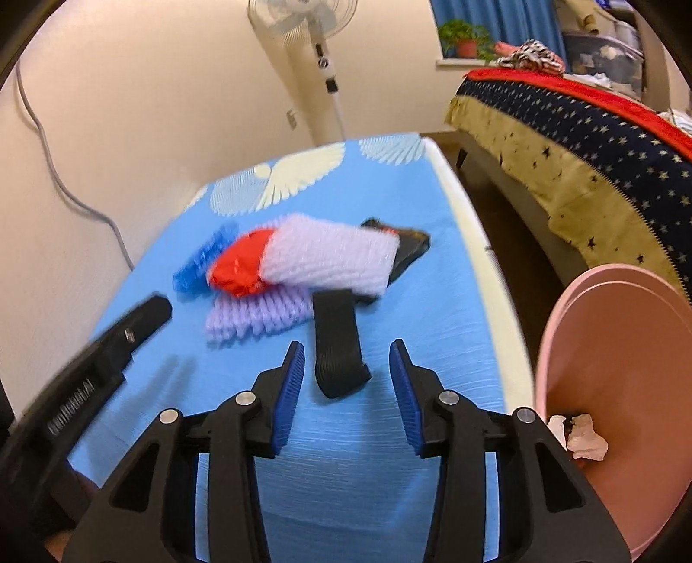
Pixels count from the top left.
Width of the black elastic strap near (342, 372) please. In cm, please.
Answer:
2.4 cm
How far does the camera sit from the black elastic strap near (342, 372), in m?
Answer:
0.131 m
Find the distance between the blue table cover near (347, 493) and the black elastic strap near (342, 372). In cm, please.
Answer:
6.4 cm
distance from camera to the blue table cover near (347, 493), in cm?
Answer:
9.9 cm
